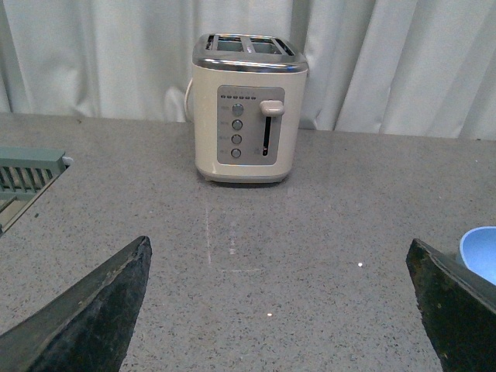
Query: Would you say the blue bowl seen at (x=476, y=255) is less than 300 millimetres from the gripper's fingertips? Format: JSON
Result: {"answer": false}
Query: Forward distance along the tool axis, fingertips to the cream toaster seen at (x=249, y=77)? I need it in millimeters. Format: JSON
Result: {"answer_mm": 326}
